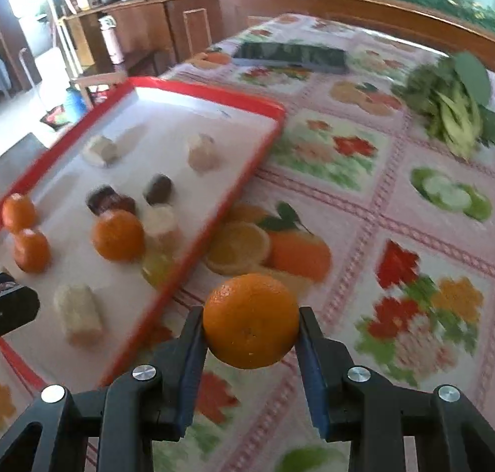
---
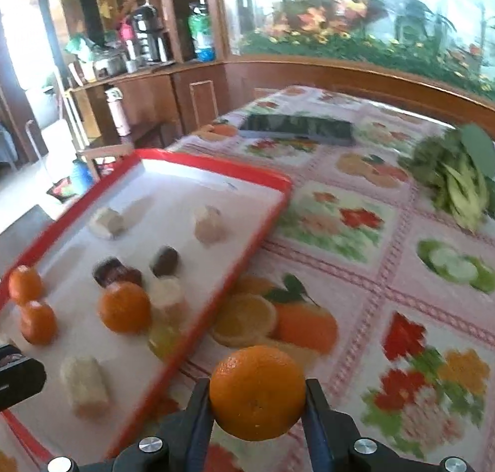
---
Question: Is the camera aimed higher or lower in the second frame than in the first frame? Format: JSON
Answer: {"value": "higher"}

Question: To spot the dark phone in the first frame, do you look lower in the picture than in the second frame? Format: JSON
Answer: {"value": "no"}

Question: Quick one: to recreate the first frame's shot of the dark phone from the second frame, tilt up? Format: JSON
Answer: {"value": "no"}

